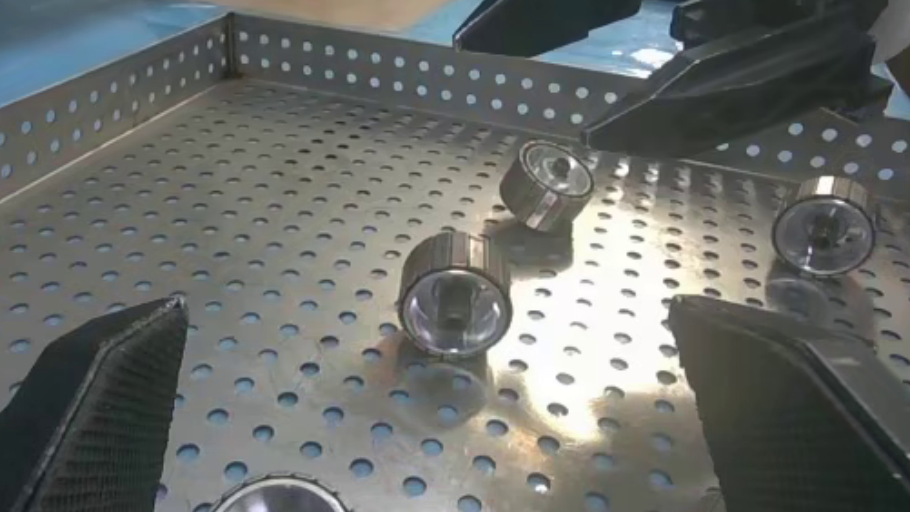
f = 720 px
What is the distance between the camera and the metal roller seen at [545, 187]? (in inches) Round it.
12 inches.

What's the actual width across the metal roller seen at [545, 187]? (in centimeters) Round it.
3 centimeters.

